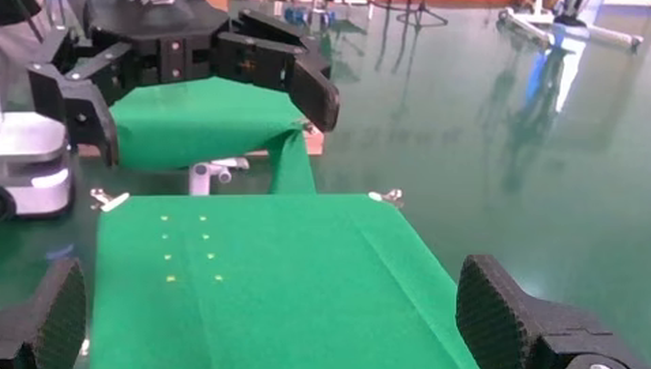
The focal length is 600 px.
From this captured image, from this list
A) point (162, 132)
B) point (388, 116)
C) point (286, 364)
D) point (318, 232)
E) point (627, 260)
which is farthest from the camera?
point (388, 116)

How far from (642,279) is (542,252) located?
327 mm

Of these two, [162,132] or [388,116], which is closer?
[162,132]

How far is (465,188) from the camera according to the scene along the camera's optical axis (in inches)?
108.68

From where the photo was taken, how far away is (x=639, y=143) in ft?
11.028

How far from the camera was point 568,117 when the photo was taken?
3.622 meters

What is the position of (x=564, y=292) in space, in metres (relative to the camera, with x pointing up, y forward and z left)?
(-0.372, 2.132, -0.802)

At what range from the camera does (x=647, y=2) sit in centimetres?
647.3

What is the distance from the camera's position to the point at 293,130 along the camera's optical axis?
5.591ft

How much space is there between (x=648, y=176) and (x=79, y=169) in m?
2.601

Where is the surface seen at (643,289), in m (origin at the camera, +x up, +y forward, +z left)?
(-0.367, 2.183, -1.077)

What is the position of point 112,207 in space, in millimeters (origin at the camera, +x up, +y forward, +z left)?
(-44, 1121, 418)

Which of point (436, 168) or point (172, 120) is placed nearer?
point (172, 120)

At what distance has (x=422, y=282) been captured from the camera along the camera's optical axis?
1.031m

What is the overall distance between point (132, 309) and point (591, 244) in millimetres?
2039

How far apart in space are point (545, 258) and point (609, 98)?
6.629ft

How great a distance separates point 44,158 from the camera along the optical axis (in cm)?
212.5

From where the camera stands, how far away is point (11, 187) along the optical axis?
6.902 feet

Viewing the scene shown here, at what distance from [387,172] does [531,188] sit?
2.070ft

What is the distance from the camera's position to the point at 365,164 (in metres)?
2.913

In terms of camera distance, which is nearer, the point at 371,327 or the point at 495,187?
the point at 371,327

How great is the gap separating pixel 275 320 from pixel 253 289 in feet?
0.278

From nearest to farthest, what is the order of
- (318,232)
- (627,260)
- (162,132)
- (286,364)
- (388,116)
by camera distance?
(286,364)
(318,232)
(162,132)
(627,260)
(388,116)
